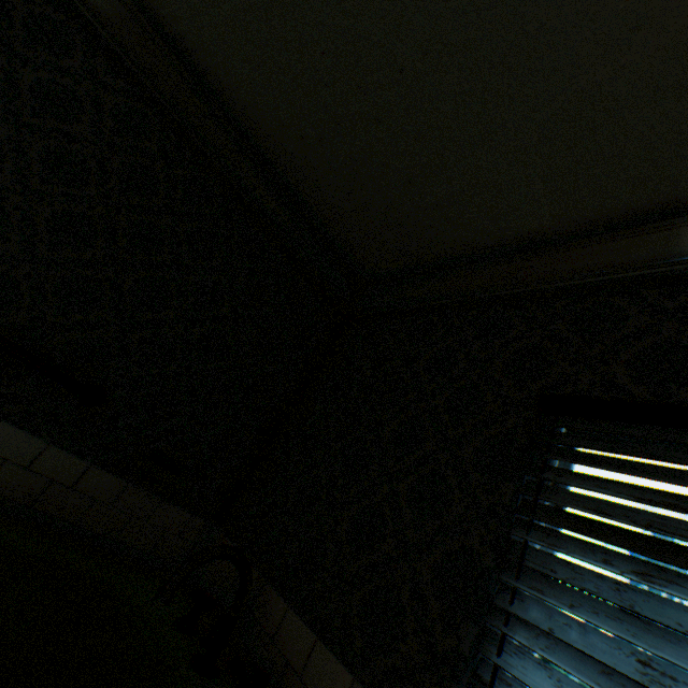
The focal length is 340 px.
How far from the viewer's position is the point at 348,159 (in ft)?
6.54

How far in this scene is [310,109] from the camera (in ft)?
6.12

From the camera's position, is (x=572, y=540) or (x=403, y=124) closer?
(x=572, y=540)

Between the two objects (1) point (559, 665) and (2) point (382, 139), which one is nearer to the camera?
(1) point (559, 665)

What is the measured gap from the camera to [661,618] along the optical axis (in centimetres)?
86

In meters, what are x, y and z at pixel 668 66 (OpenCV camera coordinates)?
(1.07, -0.92, 1.13)

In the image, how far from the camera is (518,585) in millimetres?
1076

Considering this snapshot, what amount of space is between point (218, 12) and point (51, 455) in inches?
91.6

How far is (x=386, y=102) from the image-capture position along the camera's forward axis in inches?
64.9

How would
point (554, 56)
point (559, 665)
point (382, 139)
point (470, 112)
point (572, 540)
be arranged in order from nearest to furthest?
point (559, 665), point (572, 540), point (554, 56), point (470, 112), point (382, 139)

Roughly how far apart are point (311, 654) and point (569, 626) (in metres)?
0.91

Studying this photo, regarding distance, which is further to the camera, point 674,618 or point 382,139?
point 382,139

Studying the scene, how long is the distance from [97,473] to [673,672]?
229 centimetres

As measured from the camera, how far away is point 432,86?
150 centimetres

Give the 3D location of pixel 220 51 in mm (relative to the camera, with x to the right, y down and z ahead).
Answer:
(-662, -1576, 1851)

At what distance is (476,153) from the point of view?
1630mm

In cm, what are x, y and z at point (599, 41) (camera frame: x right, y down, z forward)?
(86, -102, 116)

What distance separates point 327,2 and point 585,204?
1.43 meters

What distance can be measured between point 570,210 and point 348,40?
50.0 inches

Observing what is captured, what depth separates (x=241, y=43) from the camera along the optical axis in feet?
5.79

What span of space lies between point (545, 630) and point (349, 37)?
2287 millimetres

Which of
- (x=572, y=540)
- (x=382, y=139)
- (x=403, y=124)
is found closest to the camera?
(x=572, y=540)

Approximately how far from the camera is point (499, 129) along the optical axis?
1509 mm
